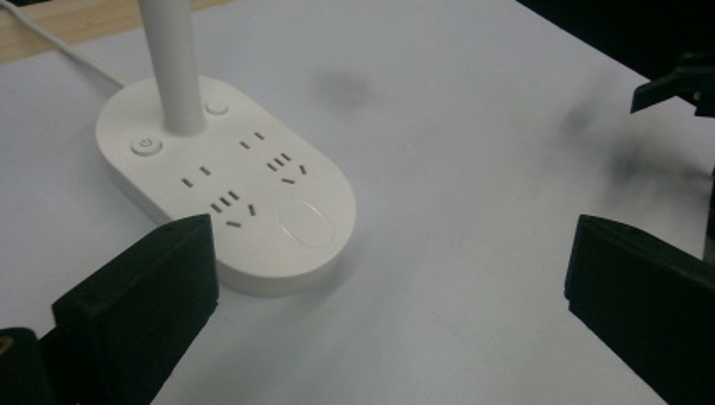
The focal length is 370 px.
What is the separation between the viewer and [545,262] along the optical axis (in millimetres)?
280

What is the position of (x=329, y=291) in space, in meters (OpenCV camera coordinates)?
(-0.016, 0.055, 0.225)

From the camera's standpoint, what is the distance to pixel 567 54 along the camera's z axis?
489 millimetres

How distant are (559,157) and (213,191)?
32.1 cm

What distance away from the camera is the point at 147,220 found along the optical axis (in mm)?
221

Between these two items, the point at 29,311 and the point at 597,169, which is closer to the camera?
the point at 29,311

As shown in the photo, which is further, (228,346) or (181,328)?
(228,346)

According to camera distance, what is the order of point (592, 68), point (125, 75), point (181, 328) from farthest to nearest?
point (592, 68), point (125, 75), point (181, 328)

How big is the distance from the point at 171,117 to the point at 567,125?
385 mm

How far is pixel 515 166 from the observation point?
335 millimetres

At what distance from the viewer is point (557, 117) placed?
39.9cm

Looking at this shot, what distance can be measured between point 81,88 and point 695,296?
34.1 centimetres

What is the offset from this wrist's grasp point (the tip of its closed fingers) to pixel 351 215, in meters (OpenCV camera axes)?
(-0.013, 0.002, 0.112)

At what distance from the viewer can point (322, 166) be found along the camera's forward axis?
24.0 cm

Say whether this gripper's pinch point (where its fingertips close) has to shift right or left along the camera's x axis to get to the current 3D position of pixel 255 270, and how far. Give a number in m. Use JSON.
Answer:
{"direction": "left", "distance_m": 0.063}

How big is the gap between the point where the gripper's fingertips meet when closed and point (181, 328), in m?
0.063

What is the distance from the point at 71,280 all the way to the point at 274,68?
225mm

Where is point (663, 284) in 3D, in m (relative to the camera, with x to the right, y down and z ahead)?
(0.056, 0.015, 0.066)

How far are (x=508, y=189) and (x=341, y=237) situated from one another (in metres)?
0.176

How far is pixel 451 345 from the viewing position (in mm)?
225

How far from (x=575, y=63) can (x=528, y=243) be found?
0.331 metres

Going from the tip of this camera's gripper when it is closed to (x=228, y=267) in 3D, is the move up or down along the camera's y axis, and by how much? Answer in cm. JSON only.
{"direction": "down", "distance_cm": 2.8}

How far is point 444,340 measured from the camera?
225 millimetres

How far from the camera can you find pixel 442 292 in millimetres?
244

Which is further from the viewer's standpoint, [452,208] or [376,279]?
[452,208]

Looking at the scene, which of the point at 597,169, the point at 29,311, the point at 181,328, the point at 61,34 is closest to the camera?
the point at 181,328

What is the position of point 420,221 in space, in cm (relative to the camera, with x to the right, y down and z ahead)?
(4.8, 1.5, 27.2)
